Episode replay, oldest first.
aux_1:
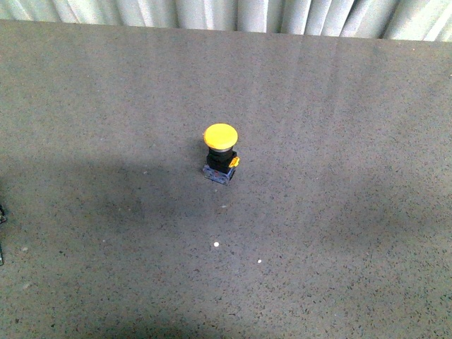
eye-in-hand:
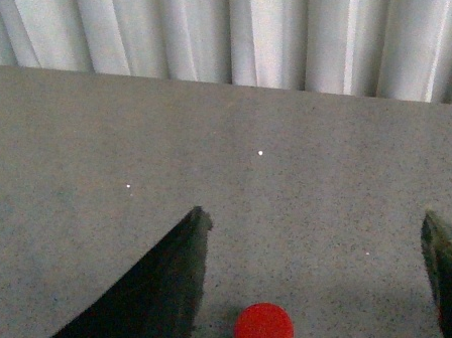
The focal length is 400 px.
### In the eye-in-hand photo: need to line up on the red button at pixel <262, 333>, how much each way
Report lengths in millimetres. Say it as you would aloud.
Left seventeen millimetres, down one hundred sixty-six millimetres.

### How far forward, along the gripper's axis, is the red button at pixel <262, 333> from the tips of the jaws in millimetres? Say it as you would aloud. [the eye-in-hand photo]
Eighty millimetres.

